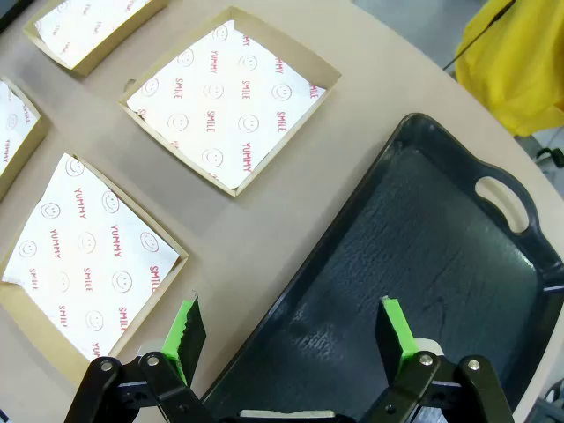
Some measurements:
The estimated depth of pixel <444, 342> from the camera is 25.6 centimeters.
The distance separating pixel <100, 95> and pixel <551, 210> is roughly 53.4 centimeters.
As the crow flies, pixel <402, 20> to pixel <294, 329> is 117.9 centimeters.
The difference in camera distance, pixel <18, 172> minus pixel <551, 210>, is -7.9 centimeters.
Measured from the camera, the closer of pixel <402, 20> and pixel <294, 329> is pixel <294, 329>.
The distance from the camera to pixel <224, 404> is 22.2 centimeters.
